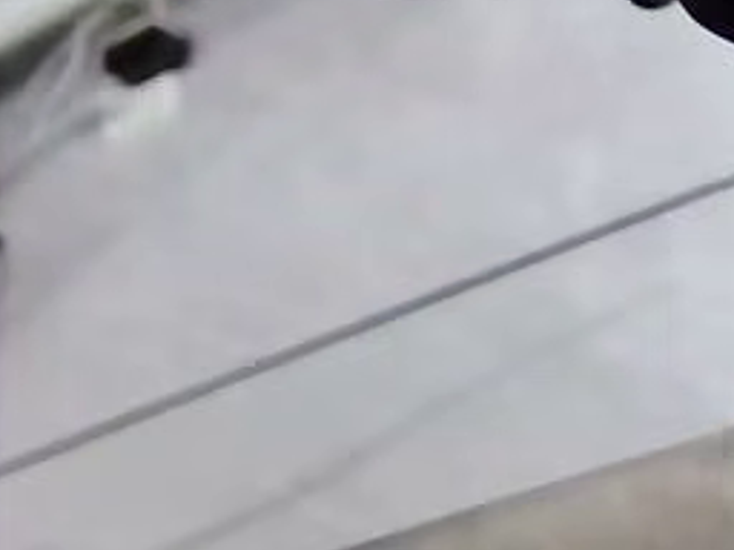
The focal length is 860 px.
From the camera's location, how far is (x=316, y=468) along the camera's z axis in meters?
0.676

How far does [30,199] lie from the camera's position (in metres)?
0.898

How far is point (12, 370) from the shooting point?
85.8 cm

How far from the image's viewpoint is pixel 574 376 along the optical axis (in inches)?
23.12

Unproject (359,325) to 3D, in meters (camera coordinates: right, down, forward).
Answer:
(-0.004, 0.038, 0.687)

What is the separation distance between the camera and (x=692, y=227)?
568mm

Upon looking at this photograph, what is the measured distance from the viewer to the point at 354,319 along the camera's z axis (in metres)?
0.690

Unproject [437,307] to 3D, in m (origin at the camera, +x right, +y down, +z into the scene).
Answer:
(0.054, 0.024, 0.653)

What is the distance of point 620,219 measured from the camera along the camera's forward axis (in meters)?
0.596

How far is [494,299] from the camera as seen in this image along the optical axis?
0.631m

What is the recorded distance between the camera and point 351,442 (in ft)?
2.185
